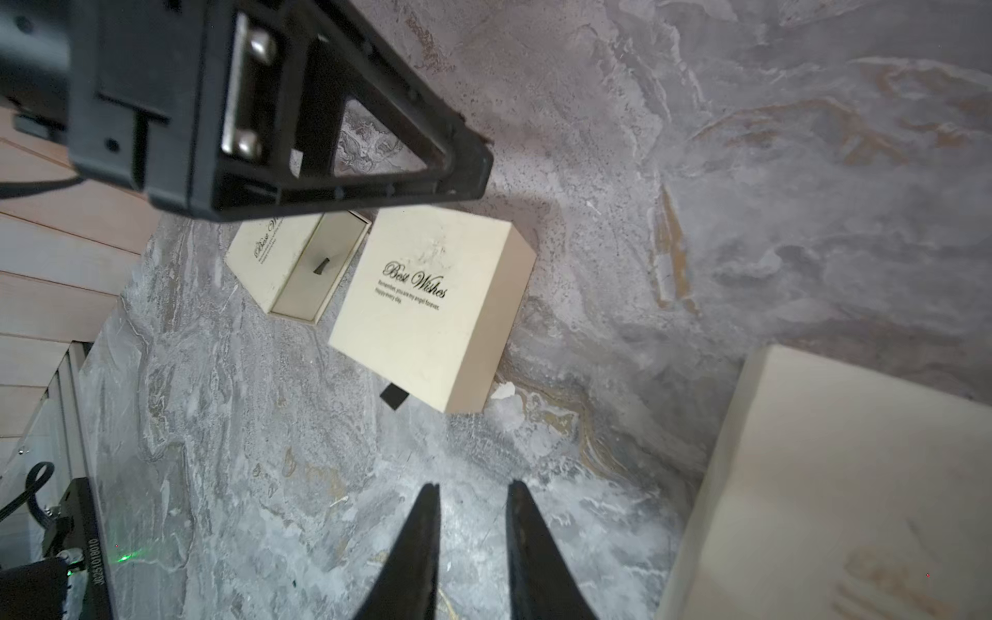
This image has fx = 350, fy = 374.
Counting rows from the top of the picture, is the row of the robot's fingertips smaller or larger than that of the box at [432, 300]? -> larger
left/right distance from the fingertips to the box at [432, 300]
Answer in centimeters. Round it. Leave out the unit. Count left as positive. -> +2
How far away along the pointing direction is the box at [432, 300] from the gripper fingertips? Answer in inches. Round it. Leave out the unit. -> 3
